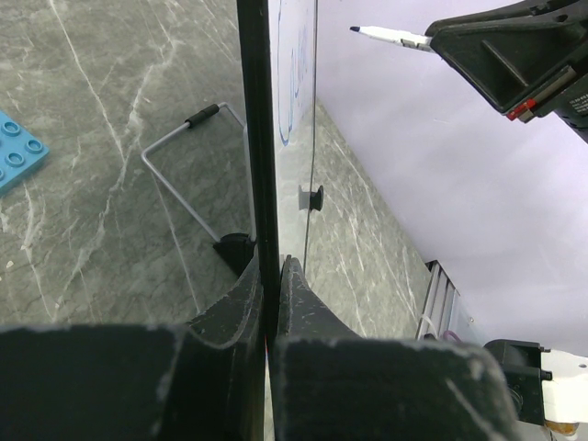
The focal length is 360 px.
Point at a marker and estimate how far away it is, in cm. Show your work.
Pixel: (405, 39)
Edges: (355, 26), (429, 45)
Apparent span = √((429 − 355)² + (45 − 26)²) = 76 px
Real span ≈ 5.5 cm
Depth = focal length × real span / apparent span = 360 × 5.5 / 76 = 26.1 cm
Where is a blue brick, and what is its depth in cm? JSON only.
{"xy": [23, 153], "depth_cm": 23.0}
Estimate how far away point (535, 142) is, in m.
0.544
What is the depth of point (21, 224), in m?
0.231
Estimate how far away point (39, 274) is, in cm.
22.7
